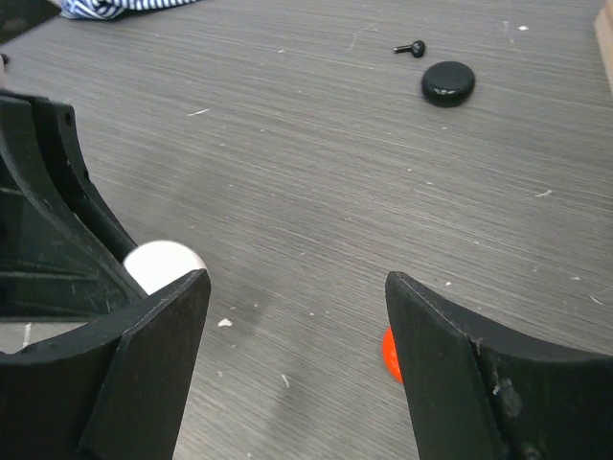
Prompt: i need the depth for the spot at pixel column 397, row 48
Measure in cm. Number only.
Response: 40.1

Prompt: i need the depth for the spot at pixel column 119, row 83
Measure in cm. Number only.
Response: 46.0

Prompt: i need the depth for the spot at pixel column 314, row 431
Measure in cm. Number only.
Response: 24.3

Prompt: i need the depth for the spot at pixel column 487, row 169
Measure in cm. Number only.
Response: 31.6

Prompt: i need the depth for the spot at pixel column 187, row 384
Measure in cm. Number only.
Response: 12.6

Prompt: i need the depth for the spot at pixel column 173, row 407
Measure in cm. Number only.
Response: 11.3

